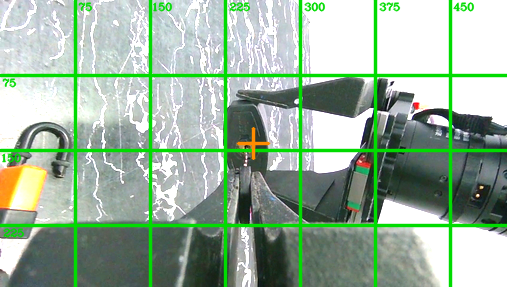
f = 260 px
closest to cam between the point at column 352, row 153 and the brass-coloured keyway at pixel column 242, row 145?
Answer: the brass-coloured keyway at pixel column 242, row 145
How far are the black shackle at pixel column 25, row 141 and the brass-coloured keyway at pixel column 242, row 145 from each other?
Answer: 15.6 cm
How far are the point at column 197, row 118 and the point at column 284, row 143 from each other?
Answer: 26.3 cm
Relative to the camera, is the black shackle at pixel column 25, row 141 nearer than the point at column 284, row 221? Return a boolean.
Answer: false
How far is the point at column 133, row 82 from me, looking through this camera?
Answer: 26.3 cm
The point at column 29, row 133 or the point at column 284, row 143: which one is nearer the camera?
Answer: the point at column 29, row 133
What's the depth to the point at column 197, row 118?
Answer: 33.9 cm
